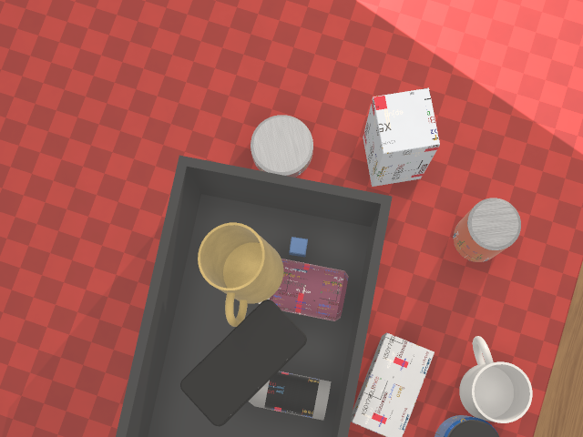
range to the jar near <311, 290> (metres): 1.2
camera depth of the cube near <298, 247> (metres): 1.3
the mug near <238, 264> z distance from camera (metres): 1.2
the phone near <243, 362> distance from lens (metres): 1.1
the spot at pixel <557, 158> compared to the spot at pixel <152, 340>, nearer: spot at pixel <152, 340>
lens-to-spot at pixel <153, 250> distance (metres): 1.3
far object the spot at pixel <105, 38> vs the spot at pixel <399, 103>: spot at pixel <105, 38>
